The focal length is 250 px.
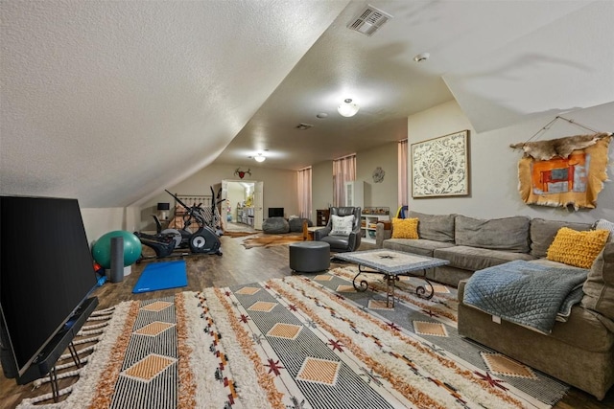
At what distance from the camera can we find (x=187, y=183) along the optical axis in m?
9.20

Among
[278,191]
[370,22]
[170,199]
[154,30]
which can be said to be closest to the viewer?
[154,30]

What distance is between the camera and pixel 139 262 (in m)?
4.26

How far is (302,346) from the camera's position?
1.74 metres

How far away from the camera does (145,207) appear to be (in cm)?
862

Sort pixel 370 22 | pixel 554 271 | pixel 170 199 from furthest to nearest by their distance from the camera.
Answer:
pixel 170 199 > pixel 370 22 > pixel 554 271

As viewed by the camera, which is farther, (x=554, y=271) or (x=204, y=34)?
(x=554, y=271)

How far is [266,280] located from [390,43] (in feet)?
9.93

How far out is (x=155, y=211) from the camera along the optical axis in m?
8.74

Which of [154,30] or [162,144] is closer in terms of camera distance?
[154,30]

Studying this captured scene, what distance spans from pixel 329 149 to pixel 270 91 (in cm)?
439

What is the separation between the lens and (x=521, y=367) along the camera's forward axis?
5.02ft

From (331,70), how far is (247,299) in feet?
9.24

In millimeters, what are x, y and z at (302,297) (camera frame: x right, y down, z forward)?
(-45, 963, 2621)

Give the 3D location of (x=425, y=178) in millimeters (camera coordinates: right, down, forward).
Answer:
(2037, -445, 4355)

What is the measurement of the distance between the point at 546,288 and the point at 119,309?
325 centimetres

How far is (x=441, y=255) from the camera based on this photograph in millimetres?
3137

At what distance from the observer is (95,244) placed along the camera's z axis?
3248 millimetres

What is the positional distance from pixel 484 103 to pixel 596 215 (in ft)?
5.59

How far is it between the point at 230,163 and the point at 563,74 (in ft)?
29.0

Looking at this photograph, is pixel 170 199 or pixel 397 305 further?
pixel 170 199

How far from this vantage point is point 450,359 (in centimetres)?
159

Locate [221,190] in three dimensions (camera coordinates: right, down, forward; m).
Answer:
(-3.22, -0.54, 9.51)
